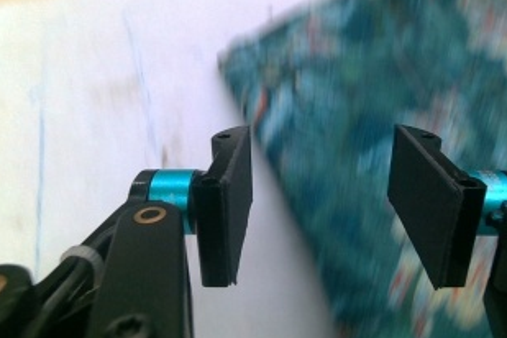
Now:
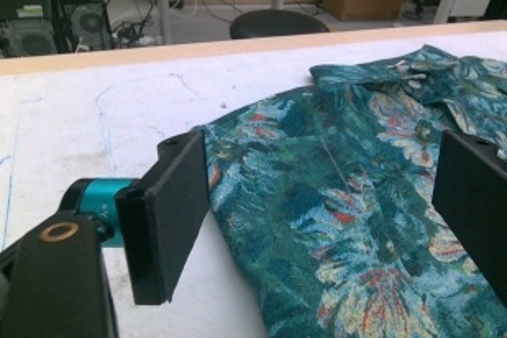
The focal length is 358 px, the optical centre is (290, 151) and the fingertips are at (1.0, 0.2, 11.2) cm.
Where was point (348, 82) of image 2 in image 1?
out of view
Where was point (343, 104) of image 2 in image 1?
[422, 3]
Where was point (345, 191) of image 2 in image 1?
[429, 110]
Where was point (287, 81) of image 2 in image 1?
out of view
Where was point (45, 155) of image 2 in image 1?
[75, 85]
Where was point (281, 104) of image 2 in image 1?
[341, 11]
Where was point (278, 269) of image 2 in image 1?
[341, 228]
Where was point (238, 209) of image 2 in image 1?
[292, 146]
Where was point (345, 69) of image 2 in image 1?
out of view
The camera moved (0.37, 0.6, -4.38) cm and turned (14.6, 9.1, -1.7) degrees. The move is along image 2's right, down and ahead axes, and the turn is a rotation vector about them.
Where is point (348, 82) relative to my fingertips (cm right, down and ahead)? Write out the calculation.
In image 1: out of view, so can't triangulate
Estimated depth ≈ 31.3 cm
Right of the camera = (x - centre x) · depth / focal length = (348 - 290) · 31.3 / 358 = 5.1 cm
Down from the camera = (y - centre y) · depth / focal length = (82 - 151) · 31.3 / 358 = -6.0 cm
From the fingertips = (right, down, depth) - fingertips = (5.1, -6.0, 31.3) - (1.0, 0.2, 11.2) = (4.1, -6.2, 20.1) cm
If I closed now, would that point be between the fingertips? no
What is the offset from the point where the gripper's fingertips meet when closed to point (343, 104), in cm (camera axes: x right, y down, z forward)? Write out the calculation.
In image 1: (422, 3)
Lens distortion: small
Corrected for the turn = (422, 3) rotated by (-14.6, -9.1, 1.7) degrees = (357, 108)
Disparity in x = 357 - 343 = 14 px
Pixels from centre = 357 - 290 = 67 px
Depth = (focal length · move right - pixels from centre · move ahead) / disparity = (358 · 0.37 - 67 · (-4.38)) / 14 = (132.46 - (-293.46)) / 14 = 425.92 / 14 = 30.4 cm
Right of the camera = (x - centre x) · depth / focal length = (343 - 290) · 30.4 / 358 = 4.5 cm
Down from the camera = (y - centre y) · depth / focal length = (104 - 151) · 30.4 / 358 = -4.0 cm
From the fingertips = (right, down, depth) - fingertips = (4.5, -4.0, 30.4) - (1.0, 0.2, 11.2) = (3.5, -4.2, 19.2) cm
If I closed now, would that point be between the fingertips? no
